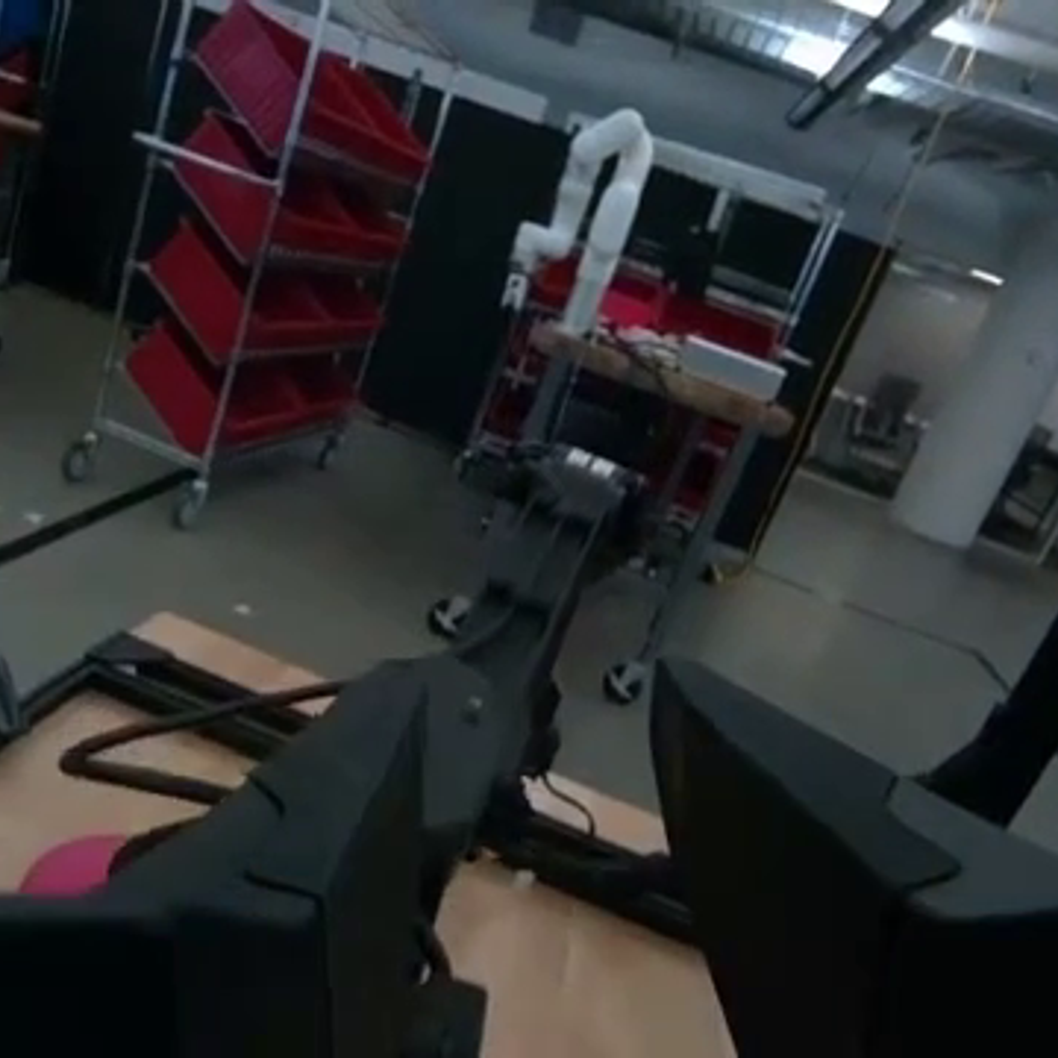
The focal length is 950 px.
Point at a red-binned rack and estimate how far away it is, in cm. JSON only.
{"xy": [295, 166], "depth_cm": 277.4}
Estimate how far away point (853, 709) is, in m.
3.43
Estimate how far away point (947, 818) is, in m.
0.07
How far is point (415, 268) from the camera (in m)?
4.30
